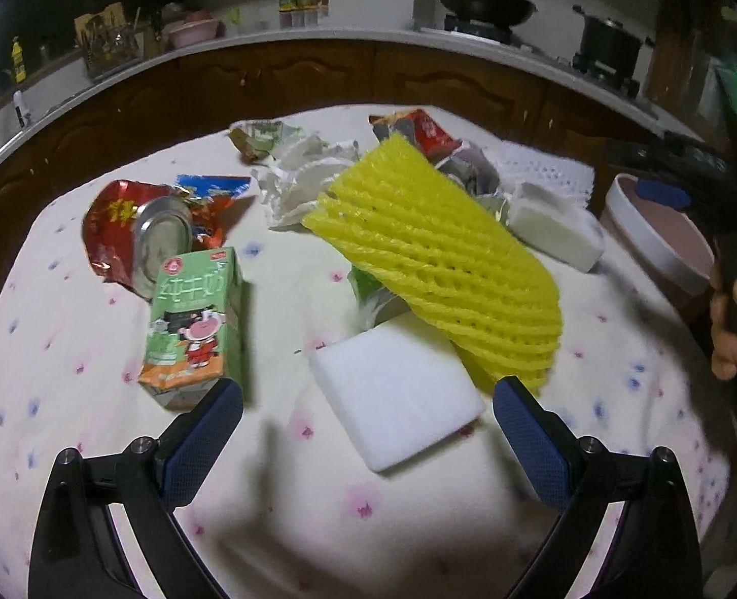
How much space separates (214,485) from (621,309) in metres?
0.294

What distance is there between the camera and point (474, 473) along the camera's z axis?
12.6 cm

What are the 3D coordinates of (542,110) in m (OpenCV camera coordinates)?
(0.436, -0.466, 0.585)

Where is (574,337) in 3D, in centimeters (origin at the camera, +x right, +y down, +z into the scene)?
(13.7, 2.6, 17.4)

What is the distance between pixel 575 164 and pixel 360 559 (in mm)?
370

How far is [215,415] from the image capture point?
0.086 meters

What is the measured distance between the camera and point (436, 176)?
142mm

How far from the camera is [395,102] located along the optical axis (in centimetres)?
74.7

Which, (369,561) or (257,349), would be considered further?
(257,349)

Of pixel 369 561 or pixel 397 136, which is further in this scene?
pixel 397 136

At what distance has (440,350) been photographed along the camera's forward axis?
13.9 cm

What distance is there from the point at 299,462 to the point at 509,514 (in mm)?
103

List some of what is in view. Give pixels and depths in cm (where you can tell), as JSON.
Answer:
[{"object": "white foam block", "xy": [396, 395], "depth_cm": 12.8}, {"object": "green milk carton", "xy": [193, 324], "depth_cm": 13.9}, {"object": "flowered tablecloth", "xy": [76, 364]}, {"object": "crushed can", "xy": [160, 243], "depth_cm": 16.0}, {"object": "yellow foam net", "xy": [431, 258]}]

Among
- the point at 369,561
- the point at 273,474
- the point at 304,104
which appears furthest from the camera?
the point at 304,104

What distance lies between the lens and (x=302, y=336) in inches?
6.69

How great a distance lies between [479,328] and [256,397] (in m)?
0.112

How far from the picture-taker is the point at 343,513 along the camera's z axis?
0.114 meters

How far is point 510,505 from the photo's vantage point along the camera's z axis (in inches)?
4.51
